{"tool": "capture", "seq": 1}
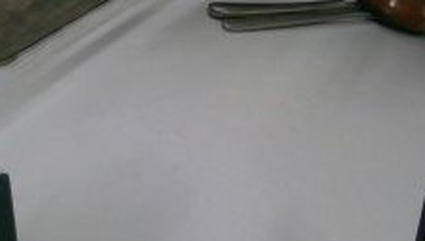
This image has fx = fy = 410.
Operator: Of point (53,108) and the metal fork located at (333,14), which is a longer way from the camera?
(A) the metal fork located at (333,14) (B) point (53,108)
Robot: A
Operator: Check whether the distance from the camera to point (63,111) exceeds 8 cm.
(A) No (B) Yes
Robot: B
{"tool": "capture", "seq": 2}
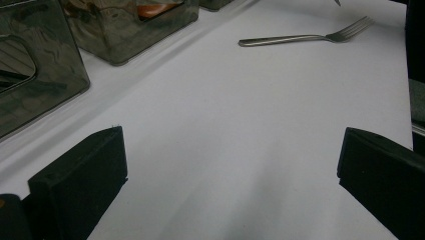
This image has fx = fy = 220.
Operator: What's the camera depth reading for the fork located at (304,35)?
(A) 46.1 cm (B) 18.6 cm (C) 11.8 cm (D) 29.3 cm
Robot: D
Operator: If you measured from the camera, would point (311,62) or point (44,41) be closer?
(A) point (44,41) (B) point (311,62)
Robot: A
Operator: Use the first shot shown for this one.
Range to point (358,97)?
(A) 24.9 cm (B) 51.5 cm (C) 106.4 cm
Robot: A
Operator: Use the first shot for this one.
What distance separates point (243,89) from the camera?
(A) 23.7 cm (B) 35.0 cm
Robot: A
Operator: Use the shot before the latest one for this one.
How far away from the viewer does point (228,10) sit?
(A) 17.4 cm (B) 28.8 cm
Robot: B
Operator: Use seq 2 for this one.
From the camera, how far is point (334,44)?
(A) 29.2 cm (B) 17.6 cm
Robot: A
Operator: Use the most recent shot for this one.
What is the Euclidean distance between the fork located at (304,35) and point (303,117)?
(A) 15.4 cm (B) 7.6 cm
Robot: A
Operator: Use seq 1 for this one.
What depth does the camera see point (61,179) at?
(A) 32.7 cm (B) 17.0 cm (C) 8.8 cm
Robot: B
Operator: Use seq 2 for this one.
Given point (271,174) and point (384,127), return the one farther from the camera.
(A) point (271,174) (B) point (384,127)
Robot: B
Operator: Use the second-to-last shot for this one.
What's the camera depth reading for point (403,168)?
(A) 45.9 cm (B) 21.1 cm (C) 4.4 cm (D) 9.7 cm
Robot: B
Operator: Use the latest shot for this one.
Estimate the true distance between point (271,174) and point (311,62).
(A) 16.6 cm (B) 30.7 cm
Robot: A
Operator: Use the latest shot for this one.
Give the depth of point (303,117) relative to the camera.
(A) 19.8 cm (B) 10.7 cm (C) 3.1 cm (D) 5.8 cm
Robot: A
